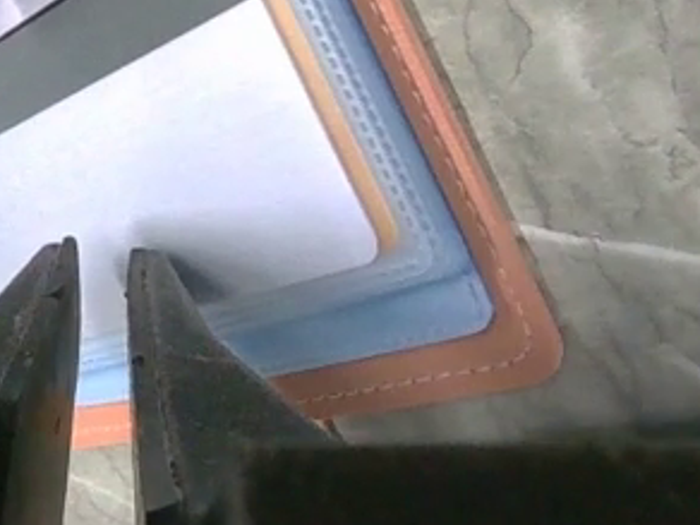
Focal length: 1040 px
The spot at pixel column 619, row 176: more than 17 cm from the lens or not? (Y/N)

N

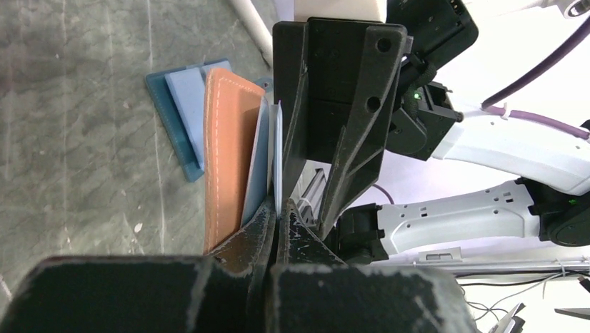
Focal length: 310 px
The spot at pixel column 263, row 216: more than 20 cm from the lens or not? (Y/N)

N

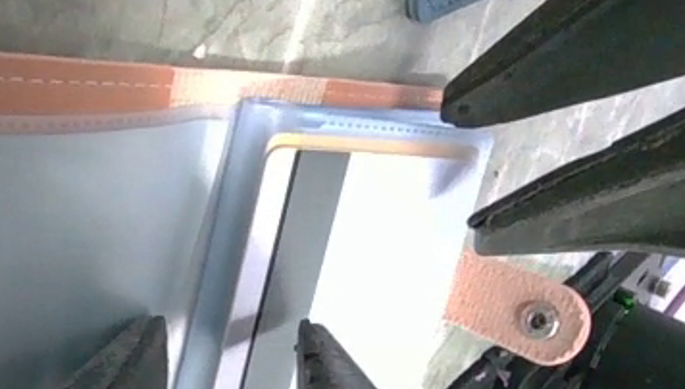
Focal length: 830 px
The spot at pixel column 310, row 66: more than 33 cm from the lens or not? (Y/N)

N

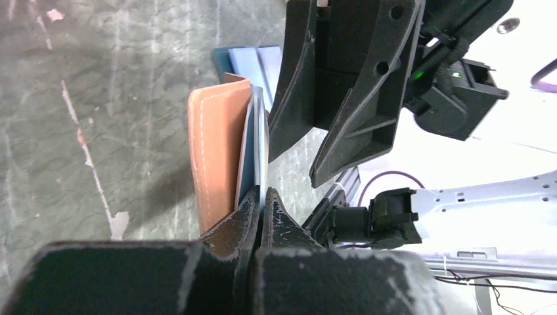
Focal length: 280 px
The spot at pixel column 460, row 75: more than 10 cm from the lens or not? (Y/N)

Y

